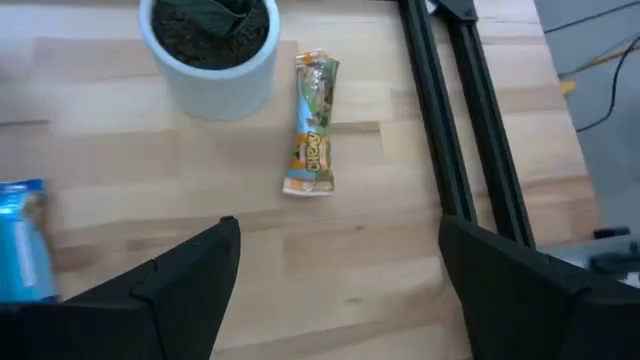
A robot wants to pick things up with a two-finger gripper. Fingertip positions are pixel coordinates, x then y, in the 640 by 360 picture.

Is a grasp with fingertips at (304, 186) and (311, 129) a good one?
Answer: No

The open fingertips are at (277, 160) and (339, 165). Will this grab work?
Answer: Yes

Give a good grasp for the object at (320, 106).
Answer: [[283, 138], [337, 138]]

